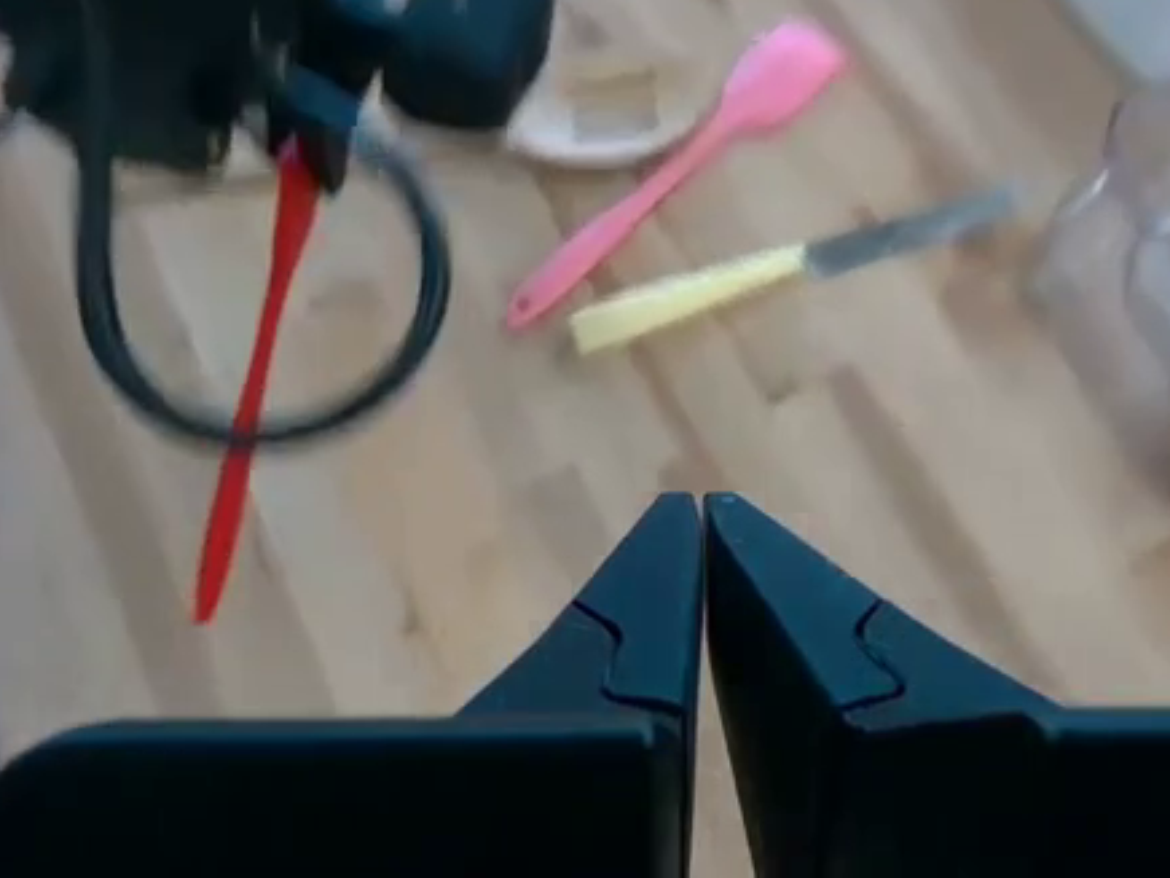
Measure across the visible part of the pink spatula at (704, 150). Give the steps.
Real size ~ 19.9 cm
Opposite edges: (538, 317), (822, 33)
Size in pixels = sqrt((822 - 538)**2 + (317 - 33)**2) = 402 px
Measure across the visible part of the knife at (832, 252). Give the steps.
Real size ~ 21.3 cm
Opposite edges: (571, 334), (1012, 196)
Size in pixels = sqrt((1012 - 571)**2 + (334 - 196)**2) = 462 px
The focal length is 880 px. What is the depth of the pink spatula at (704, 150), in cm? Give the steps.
Distance = focal length * real size / size in pixels = 880 * 19.9 / 402 = 43.6 cm
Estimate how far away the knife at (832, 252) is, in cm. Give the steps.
Distance = focal length * real size / size in pixels = 880 * 21.3 / 462 = 40.6 cm
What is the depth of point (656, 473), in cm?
38.2
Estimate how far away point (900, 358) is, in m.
0.388
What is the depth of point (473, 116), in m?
0.271
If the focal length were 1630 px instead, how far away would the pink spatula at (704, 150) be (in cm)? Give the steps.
Distance = focal length * real size / size in pixels = 1630 * 19.9 / 402 = 80.7 cm
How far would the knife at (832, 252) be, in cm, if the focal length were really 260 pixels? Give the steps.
Distance = focal length * real size / size in pixels = 260 * 21.3 / 462 = 12.0 cm
